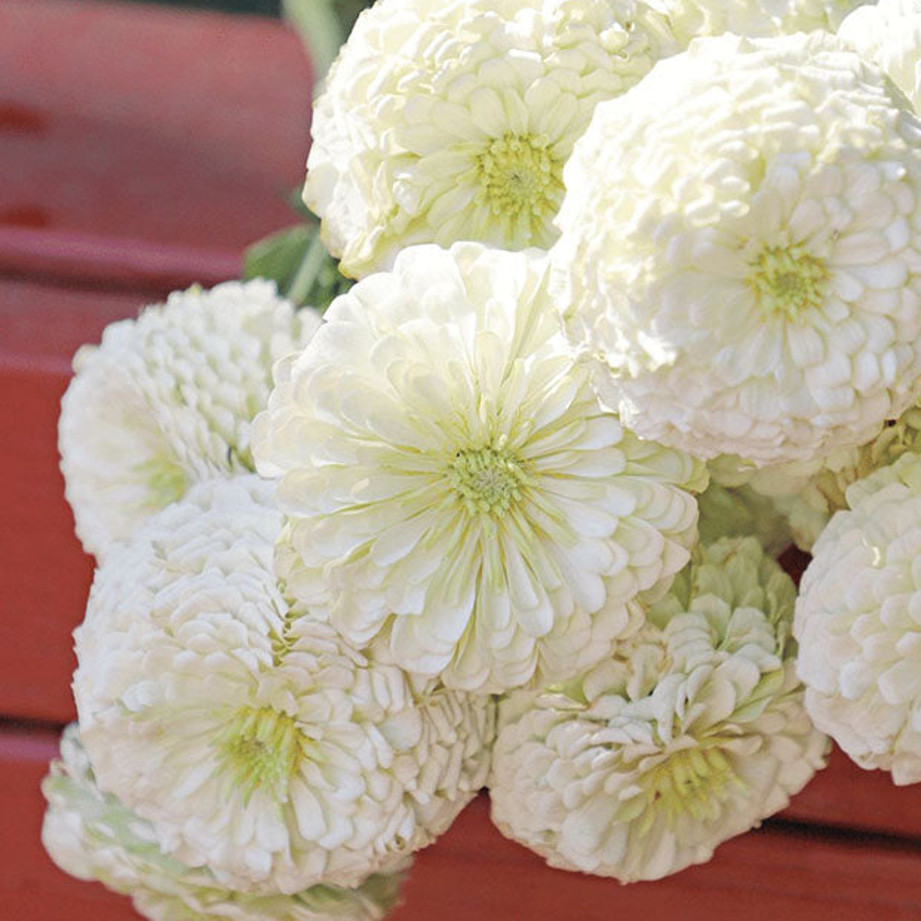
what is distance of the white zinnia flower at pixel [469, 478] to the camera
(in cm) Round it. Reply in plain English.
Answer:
From the lens, the white zinnia flower at pixel [469, 478] is about 44 cm away.
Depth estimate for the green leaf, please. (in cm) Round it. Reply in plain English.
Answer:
The camera sees the green leaf at a depth of 58 cm.
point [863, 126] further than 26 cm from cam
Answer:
Yep.
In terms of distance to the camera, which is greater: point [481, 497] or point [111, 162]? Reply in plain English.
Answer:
Comparing how far point [481, 497] and point [111, 162] are from the camera, the farther is point [111, 162].
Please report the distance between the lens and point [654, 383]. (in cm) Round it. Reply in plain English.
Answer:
In this image, the depth of point [654, 383] is roughly 42 cm.
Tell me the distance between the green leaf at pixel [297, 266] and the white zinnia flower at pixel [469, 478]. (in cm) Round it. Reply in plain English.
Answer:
The distance from the green leaf at pixel [297, 266] to the white zinnia flower at pixel [469, 478] is 15 cm.
